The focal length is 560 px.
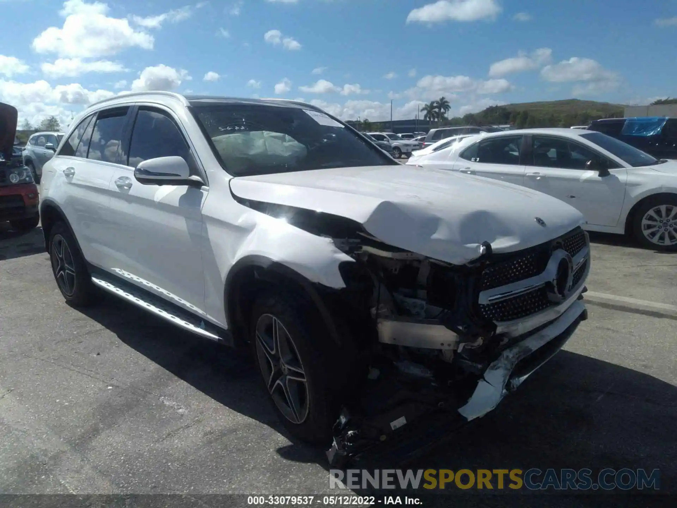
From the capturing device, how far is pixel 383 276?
260cm

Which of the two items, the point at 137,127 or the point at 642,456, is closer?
the point at 642,456

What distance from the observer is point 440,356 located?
2555 mm

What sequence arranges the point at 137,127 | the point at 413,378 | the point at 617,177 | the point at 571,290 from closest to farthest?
the point at 413,378 → the point at 571,290 → the point at 137,127 → the point at 617,177

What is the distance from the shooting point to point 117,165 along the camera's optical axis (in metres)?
4.42

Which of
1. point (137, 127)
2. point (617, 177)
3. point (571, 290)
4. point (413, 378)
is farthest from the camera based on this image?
point (617, 177)

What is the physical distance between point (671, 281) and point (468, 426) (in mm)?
4261

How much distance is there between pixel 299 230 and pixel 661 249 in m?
6.15

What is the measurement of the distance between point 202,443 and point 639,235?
21.0ft

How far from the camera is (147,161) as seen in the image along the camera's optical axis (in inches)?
133

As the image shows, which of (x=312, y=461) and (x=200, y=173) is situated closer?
(x=312, y=461)

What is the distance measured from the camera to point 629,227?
7.41 metres

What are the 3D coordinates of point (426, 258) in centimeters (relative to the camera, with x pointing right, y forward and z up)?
(40, 254, -2)

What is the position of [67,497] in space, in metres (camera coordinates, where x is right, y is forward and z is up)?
(-1.29, 2.69, -1.17)

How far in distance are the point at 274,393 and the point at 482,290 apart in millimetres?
1302

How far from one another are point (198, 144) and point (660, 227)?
6.12m

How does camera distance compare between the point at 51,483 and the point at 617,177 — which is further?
the point at 617,177

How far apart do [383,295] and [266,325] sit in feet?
2.49

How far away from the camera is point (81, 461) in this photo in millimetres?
2977

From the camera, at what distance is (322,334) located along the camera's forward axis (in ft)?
8.64

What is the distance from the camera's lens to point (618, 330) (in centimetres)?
451

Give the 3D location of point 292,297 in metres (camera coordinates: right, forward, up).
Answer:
(-0.22, 2.75, -0.21)

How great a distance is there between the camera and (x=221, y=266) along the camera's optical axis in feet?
10.5
